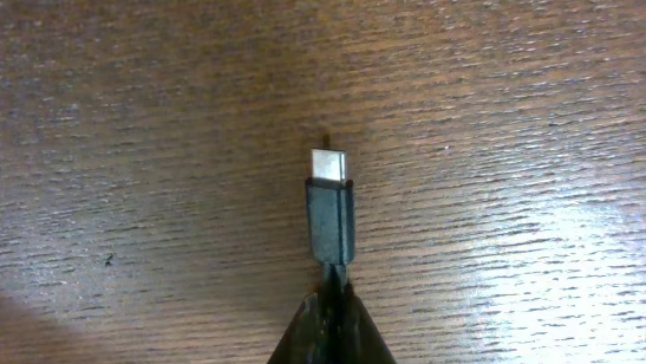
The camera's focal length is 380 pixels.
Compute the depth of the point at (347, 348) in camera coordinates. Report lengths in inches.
The camera is 2.6 inches from the point at (347, 348).
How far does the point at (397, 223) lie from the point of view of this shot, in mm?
It's 89 millimeters away.
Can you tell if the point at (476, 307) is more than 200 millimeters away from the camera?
nope
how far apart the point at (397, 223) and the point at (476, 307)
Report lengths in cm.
Approximately 3.1 centimeters.
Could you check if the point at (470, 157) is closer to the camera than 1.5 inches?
nope
